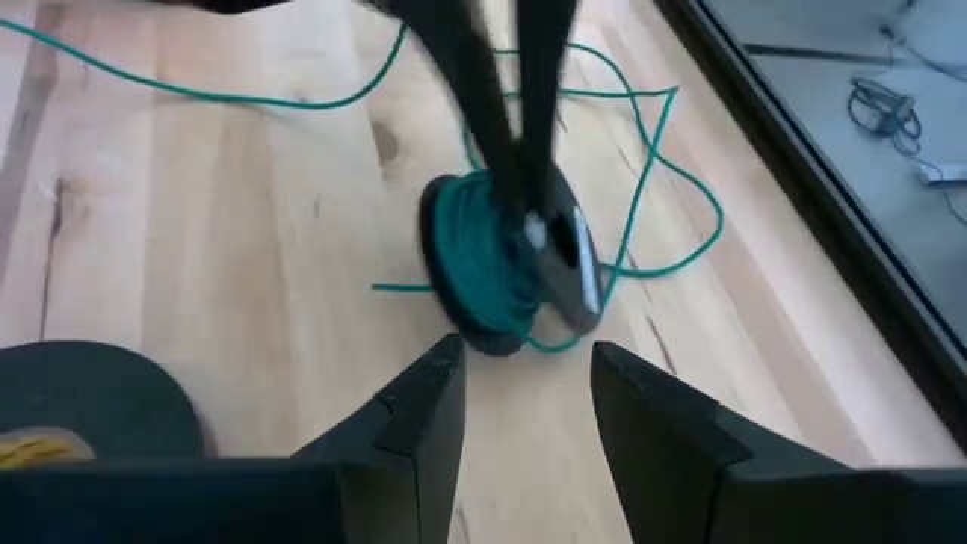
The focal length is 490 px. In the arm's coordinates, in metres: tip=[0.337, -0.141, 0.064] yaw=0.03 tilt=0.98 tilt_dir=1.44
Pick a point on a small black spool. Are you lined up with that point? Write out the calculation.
Small black spool: at (482, 271)
Spot straight below the gripper: (469, 440)
Gap right in the image ≈ -0.004 m
Gap up in the image ≈ 0.045 m
Image right, in the arm's axes = (cos(yaw), sin(yaw)) = (cos(0.03), sin(0.03)) = (1.000, 0.030)
Image up, in the arm's axes = (-sin(yaw), cos(yaw)) = (-0.030, 1.000)
Move = gap right × image right + gap up × image up = -0.004 × (1.000, 0.030) + 0.045 × (-0.030, 1.000) = (-0.005, 0.045) m
Target = tip + move = (0.337, -0.141) + (-0.005, 0.045) = (0.332, -0.096) m
Length of the move = √((-0.005)² + 0.045²) = 0.045 m
Lined up (within 0.02 m)? 0.045 ≥ 0.02, so no
